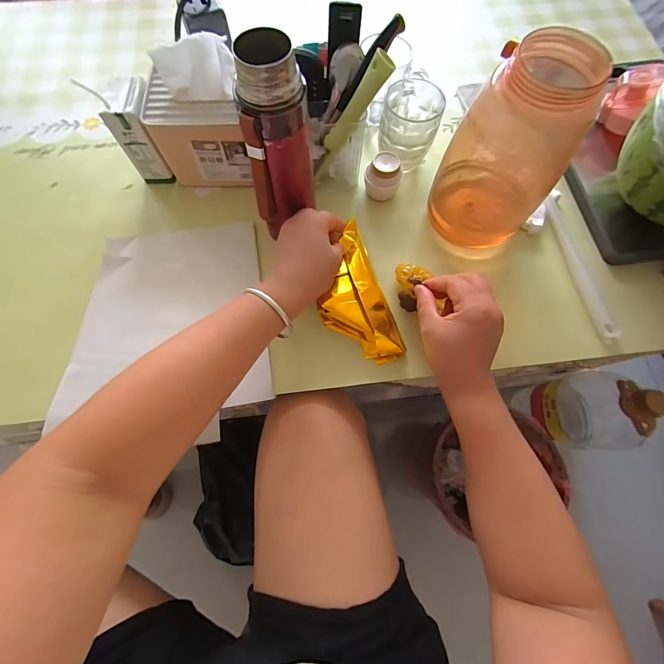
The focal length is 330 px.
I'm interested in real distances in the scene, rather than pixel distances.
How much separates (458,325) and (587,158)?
0.465m

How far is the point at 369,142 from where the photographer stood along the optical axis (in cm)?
50.6

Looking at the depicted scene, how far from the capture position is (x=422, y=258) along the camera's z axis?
446 millimetres

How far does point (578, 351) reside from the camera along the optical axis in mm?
391

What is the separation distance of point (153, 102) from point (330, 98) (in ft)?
0.714

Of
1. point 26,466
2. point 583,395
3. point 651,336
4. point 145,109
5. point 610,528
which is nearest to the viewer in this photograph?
point 26,466

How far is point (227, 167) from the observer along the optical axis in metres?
0.438

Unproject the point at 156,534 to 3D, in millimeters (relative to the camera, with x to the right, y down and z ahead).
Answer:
(-389, 450, 724)

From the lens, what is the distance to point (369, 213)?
47.1 cm

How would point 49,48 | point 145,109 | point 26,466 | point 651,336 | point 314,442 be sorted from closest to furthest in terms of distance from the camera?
point 26,466
point 314,442
point 145,109
point 651,336
point 49,48

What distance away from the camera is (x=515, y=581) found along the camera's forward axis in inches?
11.11

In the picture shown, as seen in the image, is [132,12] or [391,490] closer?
[132,12]

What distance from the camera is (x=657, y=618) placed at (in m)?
0.712

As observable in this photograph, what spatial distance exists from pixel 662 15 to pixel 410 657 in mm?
1464

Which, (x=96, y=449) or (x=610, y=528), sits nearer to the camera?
(x=96, y=449)

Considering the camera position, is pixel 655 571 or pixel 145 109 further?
pixel 655 571

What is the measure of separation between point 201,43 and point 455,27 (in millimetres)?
509

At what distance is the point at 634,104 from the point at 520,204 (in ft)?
0.944

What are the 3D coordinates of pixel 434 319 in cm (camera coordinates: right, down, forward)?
(10.3, -1.3, 32.6)

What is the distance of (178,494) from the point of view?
2.536 feet

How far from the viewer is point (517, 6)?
615 mm

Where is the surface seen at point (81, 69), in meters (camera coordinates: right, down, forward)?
(-0.429, -0.449, 0.557)

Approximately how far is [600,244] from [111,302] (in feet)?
2.085
